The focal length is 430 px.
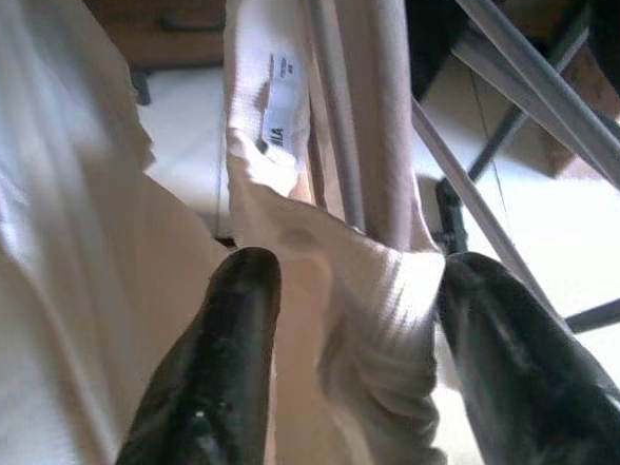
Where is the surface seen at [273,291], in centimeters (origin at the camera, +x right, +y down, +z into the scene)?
(-0.7, 1.1, 8.3)

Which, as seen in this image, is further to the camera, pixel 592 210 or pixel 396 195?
pixel 592 210

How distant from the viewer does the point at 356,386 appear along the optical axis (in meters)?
0.085

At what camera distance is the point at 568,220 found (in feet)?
2.487

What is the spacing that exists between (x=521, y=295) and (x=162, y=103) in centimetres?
90.5

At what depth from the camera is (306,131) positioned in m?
0.161

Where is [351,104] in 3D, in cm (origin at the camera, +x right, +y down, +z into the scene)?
(0.8, -2.3, 7.8)

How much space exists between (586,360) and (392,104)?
0.165ft

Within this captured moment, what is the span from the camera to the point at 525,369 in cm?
6.2

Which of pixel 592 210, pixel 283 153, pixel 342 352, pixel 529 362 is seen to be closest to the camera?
pixel 529 362

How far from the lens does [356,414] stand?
84mm

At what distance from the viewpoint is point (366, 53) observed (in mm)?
74

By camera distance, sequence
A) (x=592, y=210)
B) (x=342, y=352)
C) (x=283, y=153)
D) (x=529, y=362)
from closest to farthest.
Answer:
(x=529, y=362), (x=342, y=352), (x=283, y=153), (x=592, y=210)

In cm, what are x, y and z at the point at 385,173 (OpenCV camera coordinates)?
(1.3, -1.1, 7.6)

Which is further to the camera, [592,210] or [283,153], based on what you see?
[592,210]

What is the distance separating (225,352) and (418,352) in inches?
1.42

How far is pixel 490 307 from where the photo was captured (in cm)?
7.1

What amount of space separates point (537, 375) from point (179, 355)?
0.052 meters

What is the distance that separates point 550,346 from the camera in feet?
0.207

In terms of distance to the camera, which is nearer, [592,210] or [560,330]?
[560,330]

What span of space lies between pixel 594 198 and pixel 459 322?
85.6cm

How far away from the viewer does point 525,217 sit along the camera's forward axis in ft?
2.500

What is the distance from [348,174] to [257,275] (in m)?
0.026
